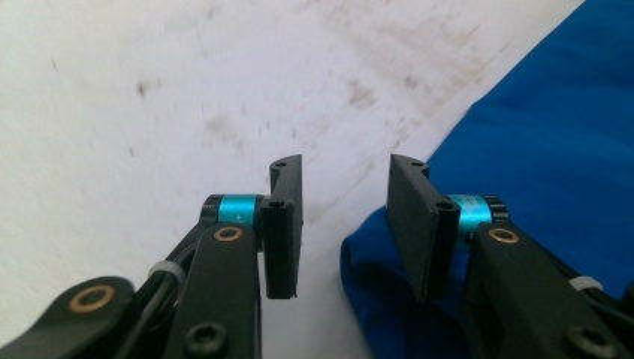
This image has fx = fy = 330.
(1) Looking at this photo, what's the depth of the point at 398,166? Tell me briefly.
Solution: Close to 10.0 cm.
(2) From this vantage point, how far off is the point at 177,207? Tell me briefly.
Solution: It's 13.5 cm away.
(3) How far does the camera sit from the point at 177,36? Tell me briefly.
Solution: Maybe 20.1 cm.
(4) Tell me how far it is between the point at 97,45 and the point at 2,181. Tell me briefly.
Solution: About 9.8 cm.
(5) I need to know: is the point at 2,181 nearer the camera than the point at 97,45 is? Return a boolean.
Solution: true
